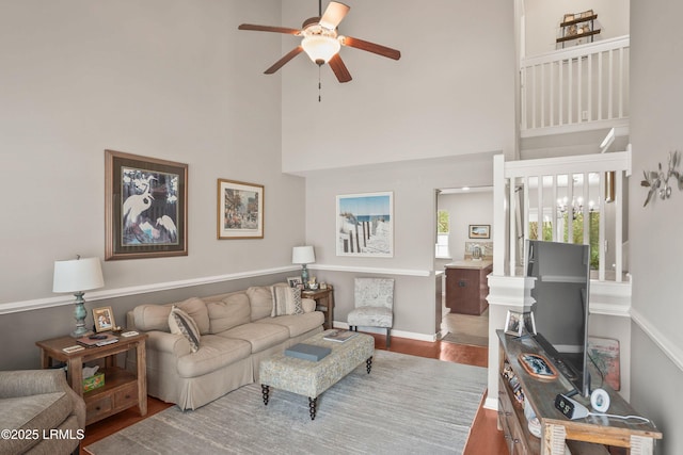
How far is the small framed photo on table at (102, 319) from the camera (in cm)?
301.8
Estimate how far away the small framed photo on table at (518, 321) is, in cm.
257.6
